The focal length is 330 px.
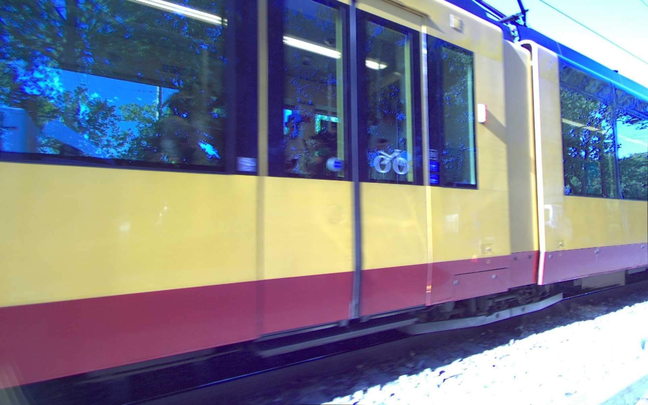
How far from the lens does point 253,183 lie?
7.06 feet

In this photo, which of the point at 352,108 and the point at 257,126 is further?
the point at 352,108

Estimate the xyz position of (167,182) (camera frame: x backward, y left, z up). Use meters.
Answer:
(-1.91, 0.91, 0.12)

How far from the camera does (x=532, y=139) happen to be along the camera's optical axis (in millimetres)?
3921

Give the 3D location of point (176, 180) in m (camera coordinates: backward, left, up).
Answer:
(-1.92, 0.87, 0.14)

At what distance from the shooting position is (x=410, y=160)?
8.92ft

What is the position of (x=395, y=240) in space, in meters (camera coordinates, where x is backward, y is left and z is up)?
(-2.75, -0.57, -0.28)

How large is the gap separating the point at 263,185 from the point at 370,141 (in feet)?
3.65

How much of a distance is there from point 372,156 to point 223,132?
1.46 metres

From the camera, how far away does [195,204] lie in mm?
1978

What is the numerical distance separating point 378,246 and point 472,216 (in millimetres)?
1220

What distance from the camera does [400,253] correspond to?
9.07ft

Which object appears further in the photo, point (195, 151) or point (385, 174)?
point (385, 174)

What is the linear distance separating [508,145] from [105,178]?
12.5ft

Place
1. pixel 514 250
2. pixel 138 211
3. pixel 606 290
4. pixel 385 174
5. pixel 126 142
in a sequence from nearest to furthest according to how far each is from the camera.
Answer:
pixel 138 211
pixel 126 142
pixel 385 174
pixel 514 250
pixel 606 290

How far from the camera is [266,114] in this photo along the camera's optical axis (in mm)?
2227

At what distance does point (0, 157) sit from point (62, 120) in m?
0.30

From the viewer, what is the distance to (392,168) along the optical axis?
2771 millimetres

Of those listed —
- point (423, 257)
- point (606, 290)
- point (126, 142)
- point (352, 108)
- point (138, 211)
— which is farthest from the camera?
point (606, 290)

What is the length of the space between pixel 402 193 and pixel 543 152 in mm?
2358

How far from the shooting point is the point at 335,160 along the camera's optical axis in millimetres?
2482

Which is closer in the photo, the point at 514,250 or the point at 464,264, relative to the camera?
the point at 464,264

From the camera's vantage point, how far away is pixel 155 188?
1.89 metres
